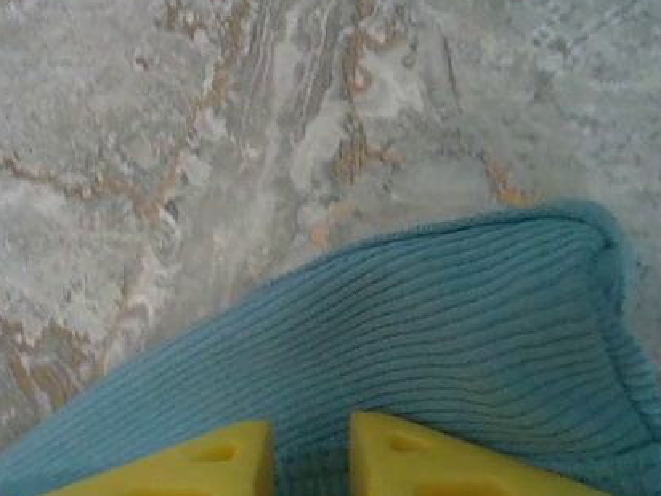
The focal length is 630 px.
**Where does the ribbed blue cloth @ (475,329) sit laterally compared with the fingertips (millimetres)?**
24mm to the right

